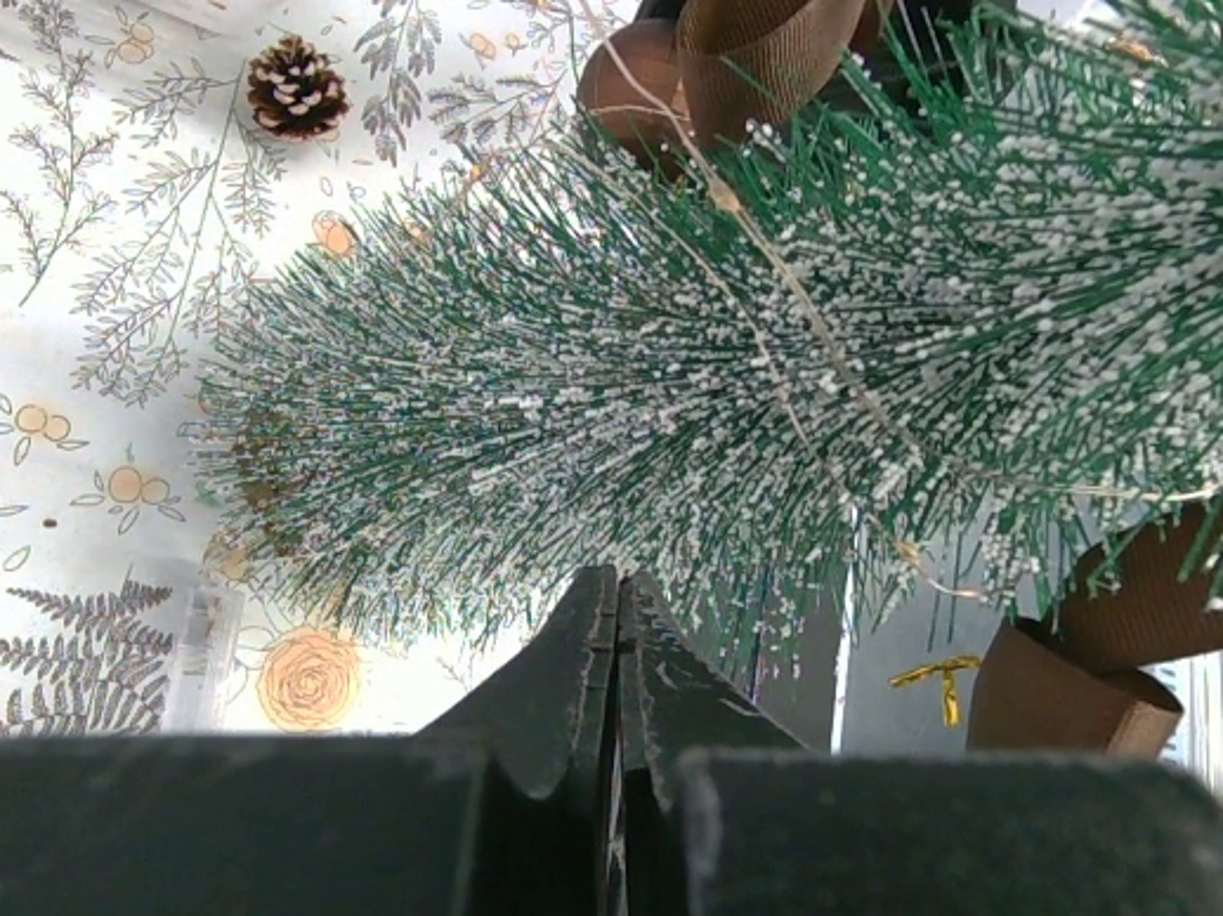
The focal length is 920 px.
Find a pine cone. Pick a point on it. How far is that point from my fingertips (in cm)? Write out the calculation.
Where the fingertips would meet: pixel (614, 593), depth ~ 14.9 cm
Pine cone: pixel (296, 97), depth ~ 36.0 cm
Forward = object depth - fingertip depth = 36.0 - 14.9 = 21.1 cm
Right of the fingertips ~ -12.8 cm
Down from the fingertips ~ -16.7 cm
Straight-line distance = sqrt(forward**2 + right**2 + down**2) = sqrt(21.1**2 + (-12.8)**2 + (-16.7)**2) = 29.8 cm
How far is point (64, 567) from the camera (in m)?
0.311
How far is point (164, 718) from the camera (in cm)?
31.8
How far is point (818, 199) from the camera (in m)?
0.126
